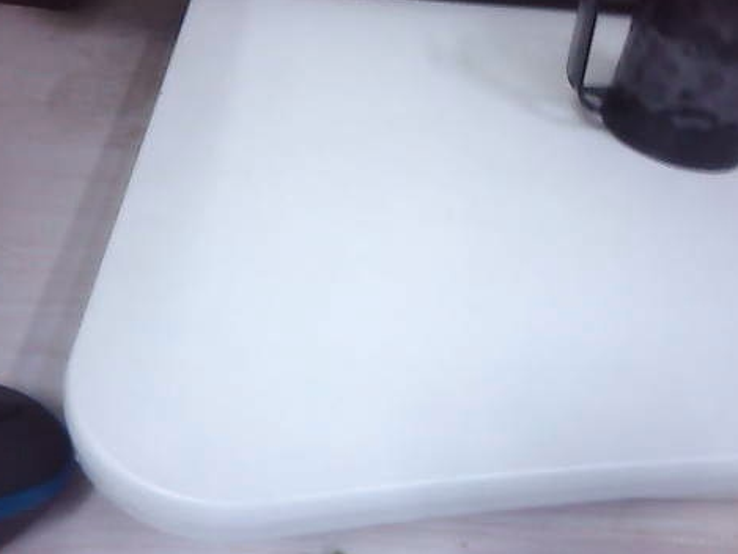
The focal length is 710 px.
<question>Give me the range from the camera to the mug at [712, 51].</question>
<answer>28.1 cm</answer>
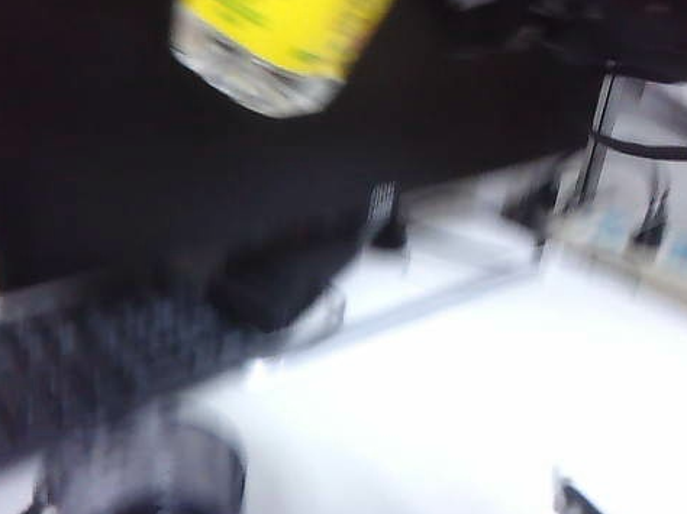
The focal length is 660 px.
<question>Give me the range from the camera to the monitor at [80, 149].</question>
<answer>35.9 cm</answer>
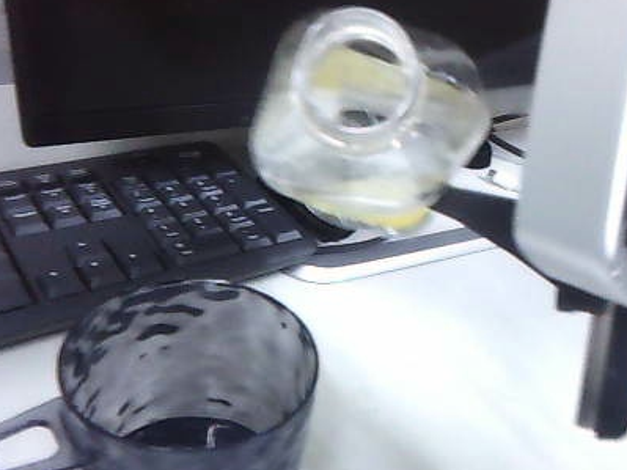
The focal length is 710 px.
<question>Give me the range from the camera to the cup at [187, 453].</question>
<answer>18.6 cm</answer>
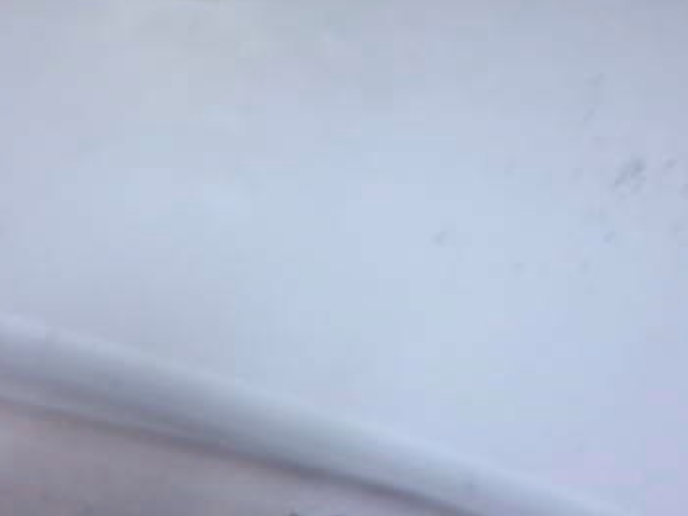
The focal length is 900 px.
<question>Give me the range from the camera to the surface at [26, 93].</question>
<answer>27.0 cm</answer>
